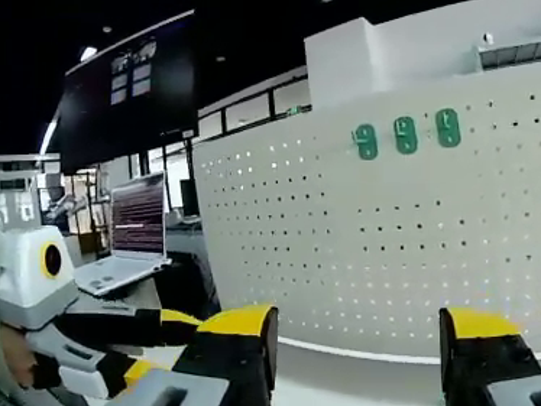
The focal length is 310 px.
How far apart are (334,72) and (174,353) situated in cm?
289.5

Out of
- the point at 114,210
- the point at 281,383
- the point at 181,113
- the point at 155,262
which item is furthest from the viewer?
the point at 114,210

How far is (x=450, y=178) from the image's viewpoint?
0.30 m

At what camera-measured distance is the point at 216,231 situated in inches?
22.98

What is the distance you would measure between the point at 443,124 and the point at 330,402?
0.37 metres

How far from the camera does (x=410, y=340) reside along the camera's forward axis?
1.181 feet

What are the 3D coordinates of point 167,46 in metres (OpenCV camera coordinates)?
(-0.303, -0.398, 0.721)

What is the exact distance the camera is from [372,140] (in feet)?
1.16

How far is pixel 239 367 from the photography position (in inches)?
2.82

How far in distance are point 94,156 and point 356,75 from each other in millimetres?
2509

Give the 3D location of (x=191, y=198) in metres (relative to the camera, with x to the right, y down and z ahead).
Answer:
(-0.774, -0.027, 2.931)

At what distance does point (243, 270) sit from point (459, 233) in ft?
1.22

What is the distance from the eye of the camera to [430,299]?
1.095 feet

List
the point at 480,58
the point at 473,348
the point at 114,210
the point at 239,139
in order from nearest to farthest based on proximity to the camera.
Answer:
1. the point at 473,348
2. the point at 239,139
3. the point at 114,210
4. the point at 480,58

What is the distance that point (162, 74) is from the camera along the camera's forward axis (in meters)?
0.73

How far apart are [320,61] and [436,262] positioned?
119.09 inches

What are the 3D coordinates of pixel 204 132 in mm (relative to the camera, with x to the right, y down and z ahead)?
(-1220, -1222, 5350)

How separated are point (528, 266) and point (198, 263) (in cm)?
266.6

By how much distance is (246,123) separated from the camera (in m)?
4.64

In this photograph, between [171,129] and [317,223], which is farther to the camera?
[171,129]

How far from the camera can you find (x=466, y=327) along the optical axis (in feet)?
0.24

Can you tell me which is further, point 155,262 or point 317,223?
point 155,262

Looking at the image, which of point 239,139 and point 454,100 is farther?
point 239,139
